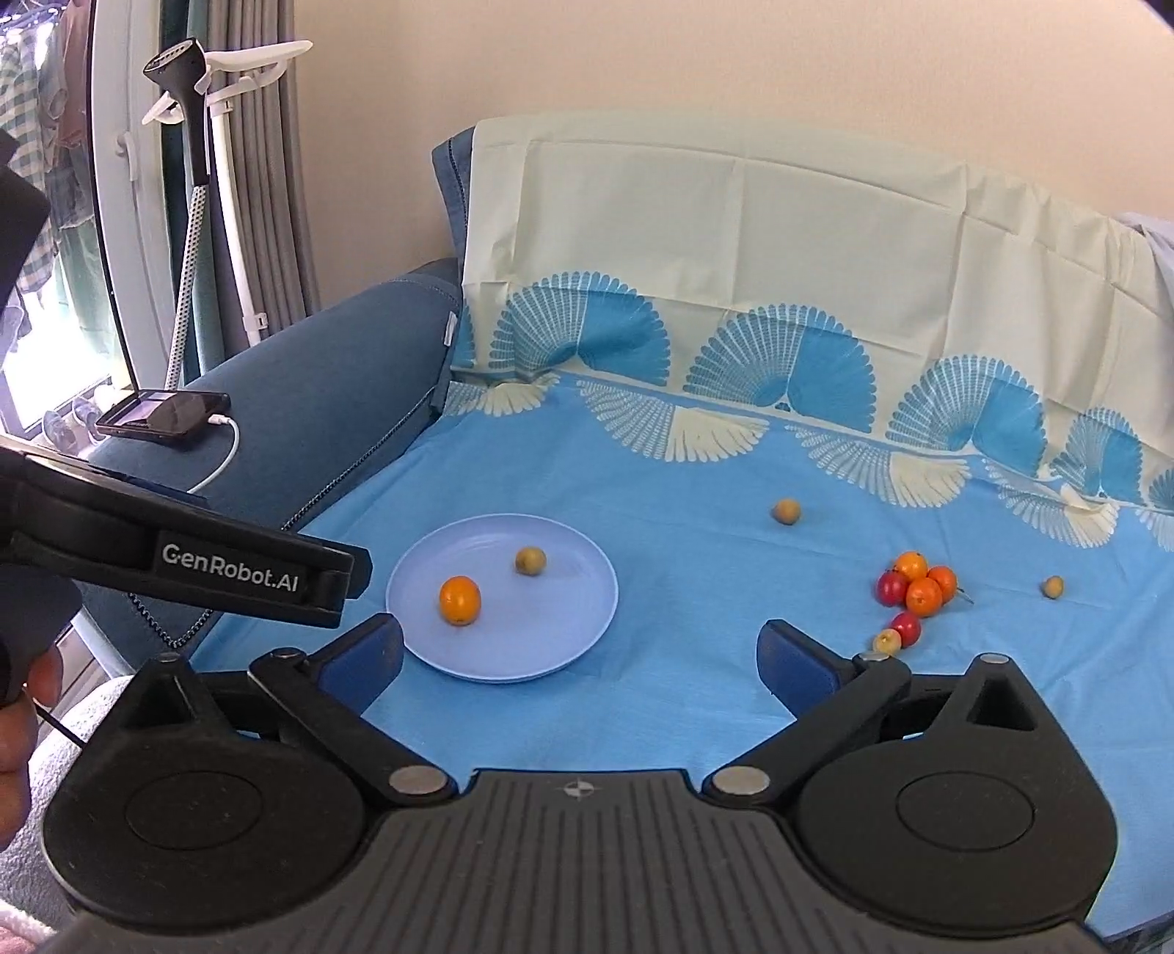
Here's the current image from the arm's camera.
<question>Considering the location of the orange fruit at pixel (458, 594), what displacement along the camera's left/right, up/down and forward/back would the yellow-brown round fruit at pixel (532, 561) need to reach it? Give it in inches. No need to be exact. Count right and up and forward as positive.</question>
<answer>-2, -1, -2</answer>
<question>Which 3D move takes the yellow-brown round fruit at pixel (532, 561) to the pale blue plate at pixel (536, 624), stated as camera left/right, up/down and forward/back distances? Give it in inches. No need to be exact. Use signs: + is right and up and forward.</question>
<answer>0, -2, -2</answer>
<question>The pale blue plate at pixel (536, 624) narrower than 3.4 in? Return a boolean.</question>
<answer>False</answer>
